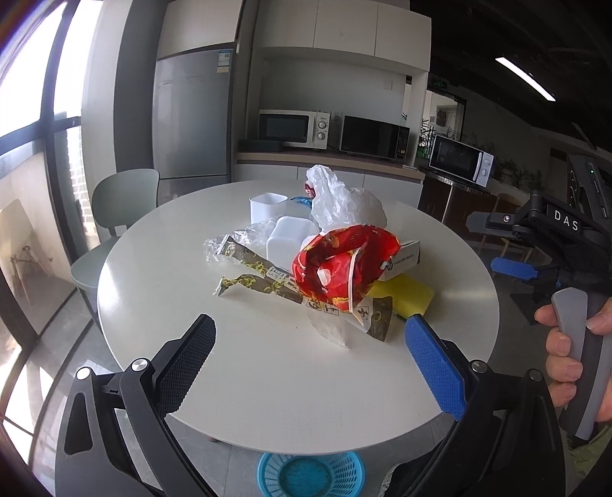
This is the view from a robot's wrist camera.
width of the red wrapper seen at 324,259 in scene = 7 cm.
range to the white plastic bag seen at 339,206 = 26 cm.
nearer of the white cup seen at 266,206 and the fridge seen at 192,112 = The white cup.
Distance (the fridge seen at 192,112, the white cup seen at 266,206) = 109 cm.
